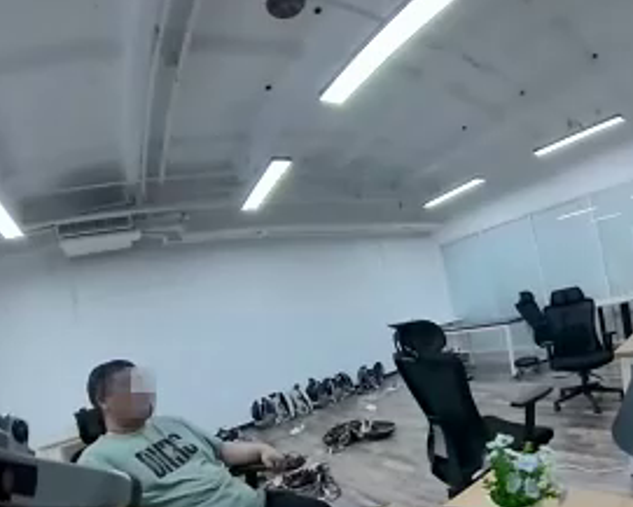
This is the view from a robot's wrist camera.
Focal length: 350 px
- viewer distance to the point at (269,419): 182 inches
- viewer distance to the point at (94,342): 174 inches
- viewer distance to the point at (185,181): 192 inches
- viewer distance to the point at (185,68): 121 inches
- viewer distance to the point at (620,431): 9 inches
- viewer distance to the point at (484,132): 199 inches
